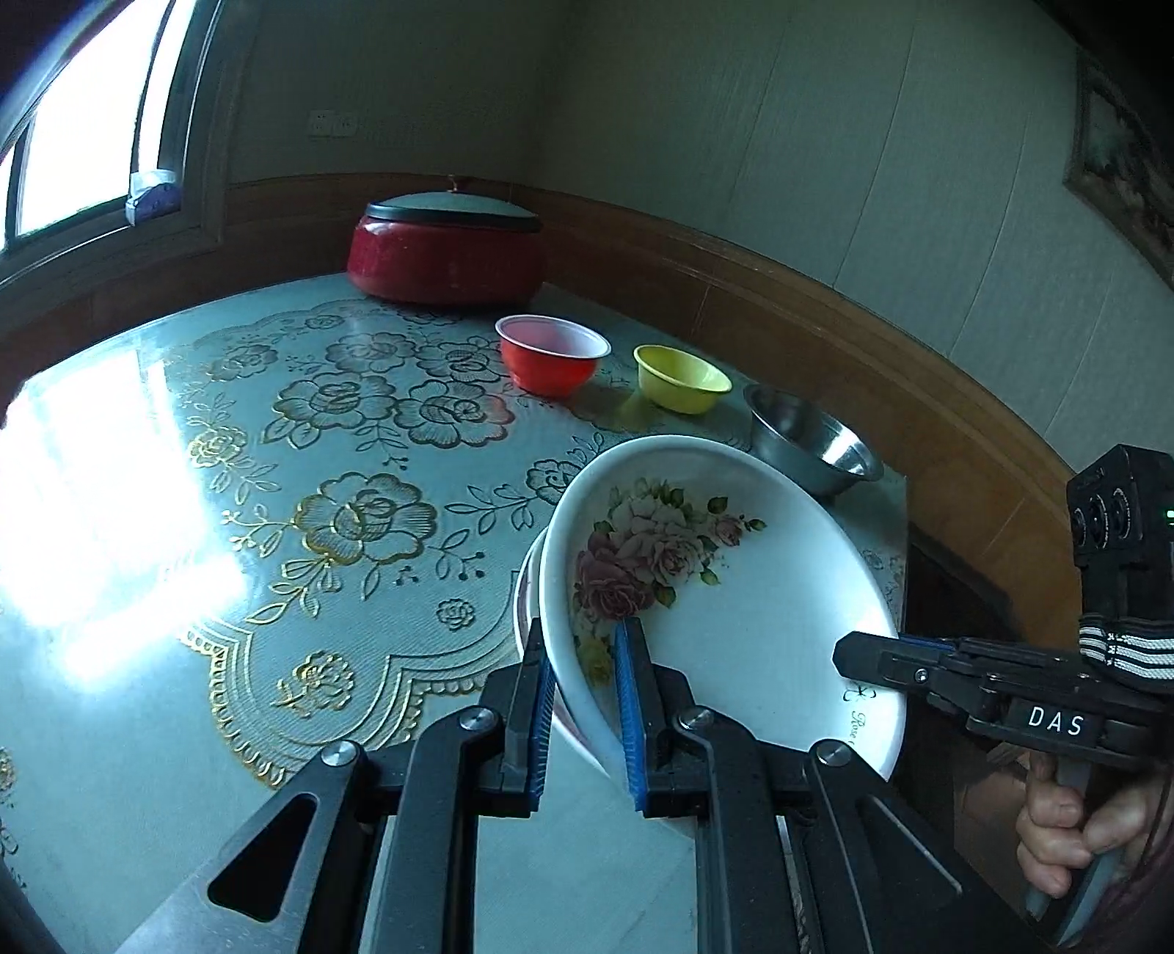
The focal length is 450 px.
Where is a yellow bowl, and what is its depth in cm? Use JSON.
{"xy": [682, 392], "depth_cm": 44.2}
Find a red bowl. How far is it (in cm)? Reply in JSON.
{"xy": [548, 356], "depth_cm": 37.7}
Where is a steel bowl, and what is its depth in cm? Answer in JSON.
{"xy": [813, 432], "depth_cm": 47.1}
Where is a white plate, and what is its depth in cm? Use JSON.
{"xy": [743, 584], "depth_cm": 16.5}
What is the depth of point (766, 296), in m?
1.115
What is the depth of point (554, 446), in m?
0.365
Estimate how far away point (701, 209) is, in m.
1.105
